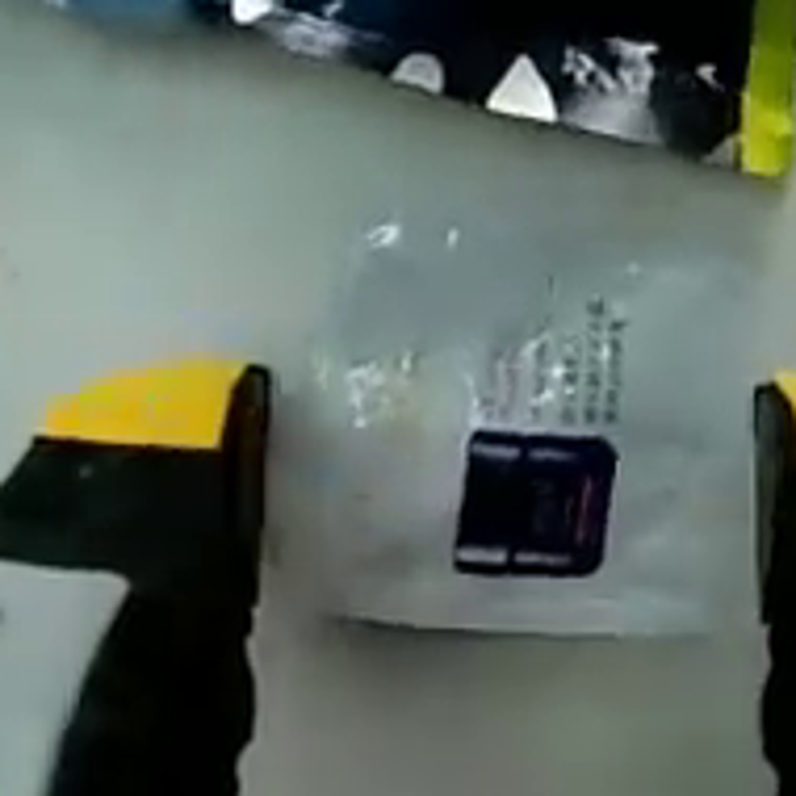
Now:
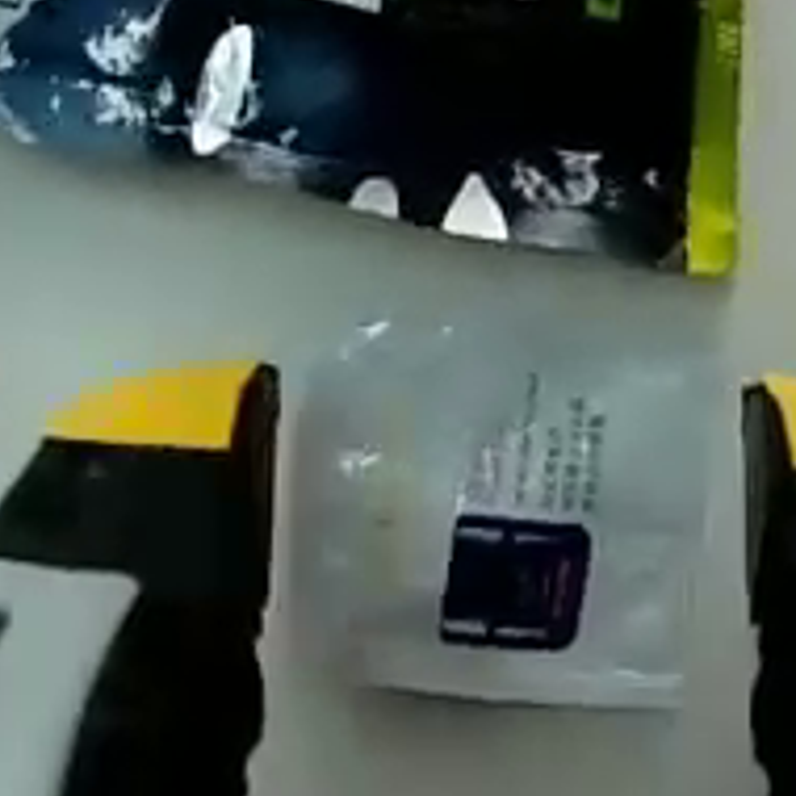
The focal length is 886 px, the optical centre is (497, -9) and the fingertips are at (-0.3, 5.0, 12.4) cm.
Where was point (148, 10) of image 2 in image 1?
out of view
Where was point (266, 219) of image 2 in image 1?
[302, 94]
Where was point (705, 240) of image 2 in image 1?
[760, 141]
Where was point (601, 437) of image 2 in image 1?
[622, 344]
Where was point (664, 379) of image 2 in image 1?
[697, 280]
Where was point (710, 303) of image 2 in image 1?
[760, 207]
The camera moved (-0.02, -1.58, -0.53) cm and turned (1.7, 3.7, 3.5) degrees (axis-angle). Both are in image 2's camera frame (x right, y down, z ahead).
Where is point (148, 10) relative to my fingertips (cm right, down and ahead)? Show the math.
Same point in image 1: out of view, so can't triangulate
Depth ≈ 15.9 cm
Right of the camera ≈ -6.6 cm
Down from the camera ≈ 0.4 cm
Offset = (right, down, depth) − fingertips = (-6.6, 0.4, 15.9) − (-0.3, 5.0, 12.4) = (-6.3, -4.6, 3.5) cm
Is that point where the fingertips would close? no
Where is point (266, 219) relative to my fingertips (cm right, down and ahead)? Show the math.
Same point in image 1: (302, 94)
Lens distortion: too large to triangulate
Depth ≈ 14.6 cm
Right of the camera ≈ -4.0 cm
Down from the camera ≈ 3.9 cm
Offset = (right, down, depth) − fingertips = (-4.0, 3.9, 14.6) − (-0.3, 5.0, 12.4) = (-3.7, -1.1, 2.2) cm
Is that point where the fingertips would close? no
